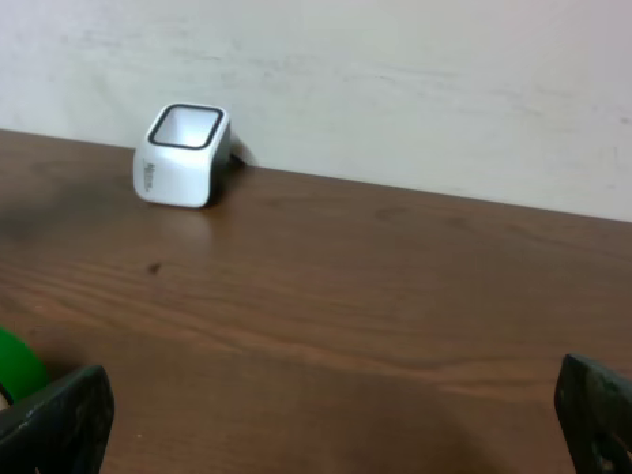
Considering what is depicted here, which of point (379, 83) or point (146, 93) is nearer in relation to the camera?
point (379, 83)

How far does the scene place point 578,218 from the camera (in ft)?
1.88

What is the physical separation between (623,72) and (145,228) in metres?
0.57

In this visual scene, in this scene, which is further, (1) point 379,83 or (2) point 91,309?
(1) point 379,83

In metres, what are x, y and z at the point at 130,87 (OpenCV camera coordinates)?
(-0.257, -0.207, 0.616)

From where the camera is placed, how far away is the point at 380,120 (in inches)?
22.70

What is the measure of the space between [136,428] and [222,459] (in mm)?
57

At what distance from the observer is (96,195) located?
515 mm

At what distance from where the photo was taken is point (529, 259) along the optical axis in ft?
1.55

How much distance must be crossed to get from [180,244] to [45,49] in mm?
393

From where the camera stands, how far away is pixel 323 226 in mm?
496

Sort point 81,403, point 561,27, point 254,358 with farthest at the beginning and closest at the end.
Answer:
point 561,27, point 254,358, point 81,403

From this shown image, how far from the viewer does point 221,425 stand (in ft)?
0.89

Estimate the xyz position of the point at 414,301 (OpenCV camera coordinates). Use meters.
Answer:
(0.088, 0.058, 0.393)

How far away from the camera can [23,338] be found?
32.0 centimetres

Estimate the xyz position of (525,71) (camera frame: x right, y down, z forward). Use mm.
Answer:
(250, -198, 519)

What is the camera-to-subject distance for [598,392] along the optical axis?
7.9cm

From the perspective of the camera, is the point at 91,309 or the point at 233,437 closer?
the point at 233,437

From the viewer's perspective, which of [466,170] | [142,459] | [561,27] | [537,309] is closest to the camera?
[142,459]

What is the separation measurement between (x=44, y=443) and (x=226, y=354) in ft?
0.83

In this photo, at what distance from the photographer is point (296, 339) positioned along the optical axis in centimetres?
34.1

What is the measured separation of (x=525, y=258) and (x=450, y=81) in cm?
23.3

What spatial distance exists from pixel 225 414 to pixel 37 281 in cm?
21.7
